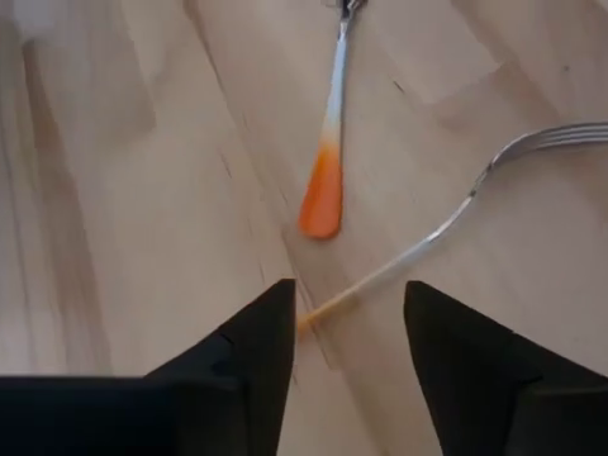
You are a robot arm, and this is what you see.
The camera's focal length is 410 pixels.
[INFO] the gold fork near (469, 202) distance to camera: 180 mm
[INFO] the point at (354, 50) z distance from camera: 226 mm
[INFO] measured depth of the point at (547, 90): 183 mm
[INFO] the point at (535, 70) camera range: 188 mm
